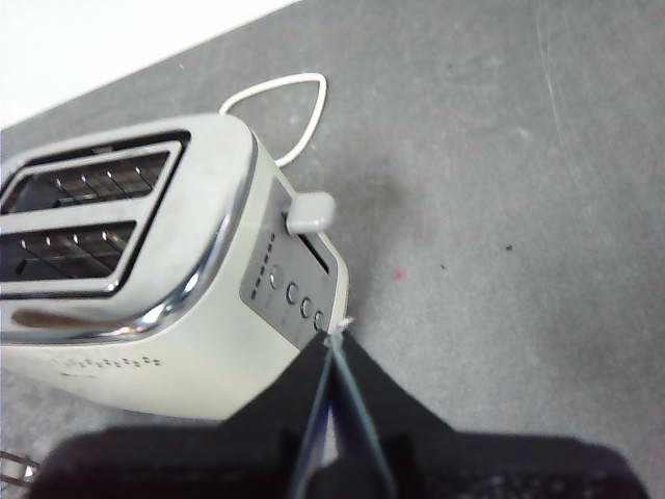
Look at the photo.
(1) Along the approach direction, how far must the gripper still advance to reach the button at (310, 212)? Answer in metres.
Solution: ~0.157 metres.
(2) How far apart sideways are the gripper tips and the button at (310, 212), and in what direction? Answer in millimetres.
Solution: Left: 18 millimetres.
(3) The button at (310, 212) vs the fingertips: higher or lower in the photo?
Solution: Higher.
